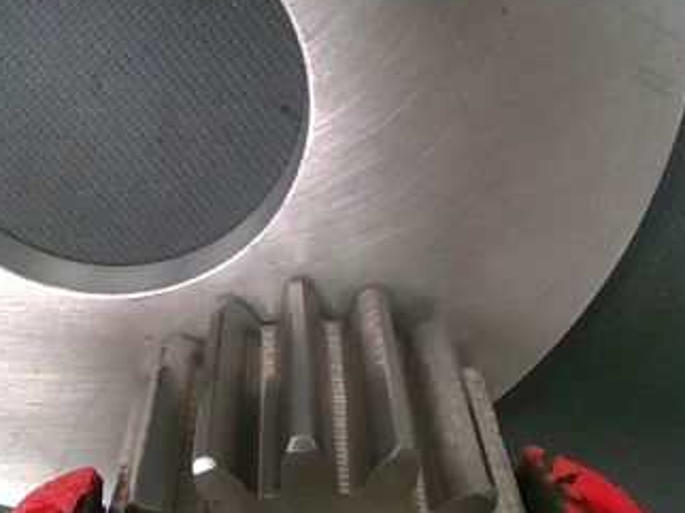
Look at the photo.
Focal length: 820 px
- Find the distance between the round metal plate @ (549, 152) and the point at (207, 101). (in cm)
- 4.2 centimetres
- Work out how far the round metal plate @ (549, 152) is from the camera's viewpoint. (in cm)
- 10.2 centimetres
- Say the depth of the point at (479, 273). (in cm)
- 10.9 centimetres
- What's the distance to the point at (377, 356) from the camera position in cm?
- 9.1 centimetres
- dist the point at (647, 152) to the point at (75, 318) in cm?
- 7.6 centimetres
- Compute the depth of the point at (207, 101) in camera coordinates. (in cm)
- 10.0 centimetres
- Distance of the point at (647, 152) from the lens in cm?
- 10.4 centimetres
